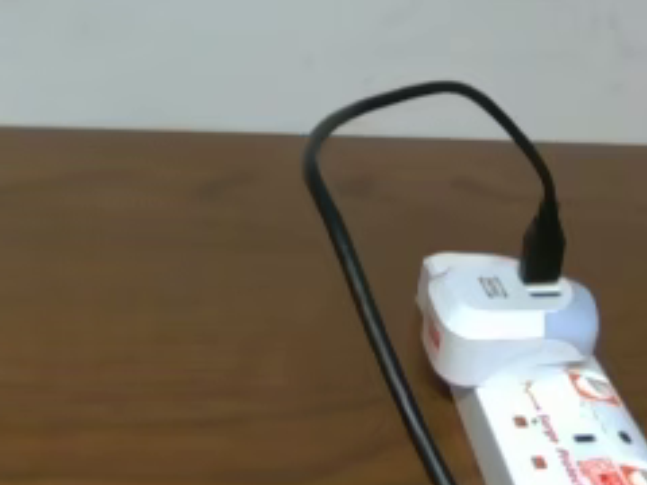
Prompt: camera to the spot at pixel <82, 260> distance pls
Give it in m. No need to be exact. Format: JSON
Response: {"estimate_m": 0.46}

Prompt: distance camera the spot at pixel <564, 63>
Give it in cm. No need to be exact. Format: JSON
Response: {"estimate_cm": 63}

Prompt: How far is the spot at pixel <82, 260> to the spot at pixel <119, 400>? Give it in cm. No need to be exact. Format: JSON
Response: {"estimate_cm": 12}

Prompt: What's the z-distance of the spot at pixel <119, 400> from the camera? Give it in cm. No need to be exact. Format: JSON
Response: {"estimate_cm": 37}

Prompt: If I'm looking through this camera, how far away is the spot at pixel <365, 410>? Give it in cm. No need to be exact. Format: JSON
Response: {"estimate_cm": 37}

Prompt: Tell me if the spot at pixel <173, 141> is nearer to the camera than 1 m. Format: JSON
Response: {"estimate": true}

